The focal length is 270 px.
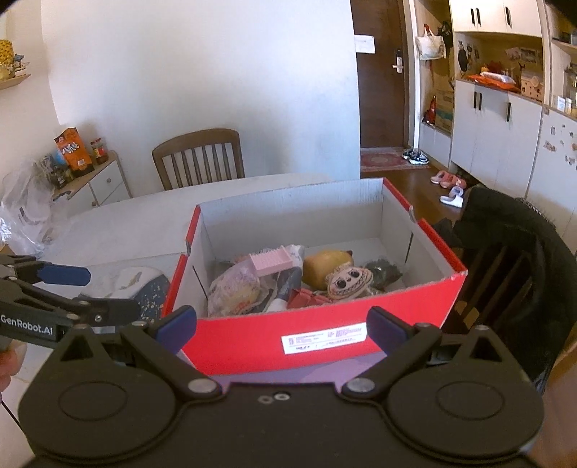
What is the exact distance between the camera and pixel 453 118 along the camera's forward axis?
1857mm

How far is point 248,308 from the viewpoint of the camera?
0.991ft

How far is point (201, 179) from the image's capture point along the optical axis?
132.4 centimetres

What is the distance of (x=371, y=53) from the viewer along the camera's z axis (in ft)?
7.139

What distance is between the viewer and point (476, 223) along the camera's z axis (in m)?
0.497

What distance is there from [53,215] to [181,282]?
78.4 cm

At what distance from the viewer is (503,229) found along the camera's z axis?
1.364 feet

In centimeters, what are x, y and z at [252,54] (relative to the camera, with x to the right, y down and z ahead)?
(-13.8, -86.5, 98.5)

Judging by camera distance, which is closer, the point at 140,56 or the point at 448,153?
the point at 140,56

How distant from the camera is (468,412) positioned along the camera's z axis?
3.9 cm

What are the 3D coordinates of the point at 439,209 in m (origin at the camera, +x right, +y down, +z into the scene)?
(1.206, -0.283, 1.820)

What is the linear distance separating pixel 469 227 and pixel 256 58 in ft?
3.581

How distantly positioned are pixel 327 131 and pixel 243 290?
115.9 cm

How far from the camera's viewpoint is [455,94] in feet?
5.619

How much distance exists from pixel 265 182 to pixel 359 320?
0.501 metres

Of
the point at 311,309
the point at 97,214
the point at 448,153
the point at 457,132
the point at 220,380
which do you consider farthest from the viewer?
the point at 448,153

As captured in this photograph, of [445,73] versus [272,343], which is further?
[445,73]

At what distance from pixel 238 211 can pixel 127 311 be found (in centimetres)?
24.4

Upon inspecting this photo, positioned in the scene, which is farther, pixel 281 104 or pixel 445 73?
pixel 445 73

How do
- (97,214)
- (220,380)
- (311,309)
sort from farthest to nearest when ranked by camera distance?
(97,214) → (220,380) → (311,309)

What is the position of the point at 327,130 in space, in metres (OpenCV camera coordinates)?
(0.221, -0.575, 1.235)

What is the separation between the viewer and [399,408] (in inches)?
1.80

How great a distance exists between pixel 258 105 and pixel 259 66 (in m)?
0.199
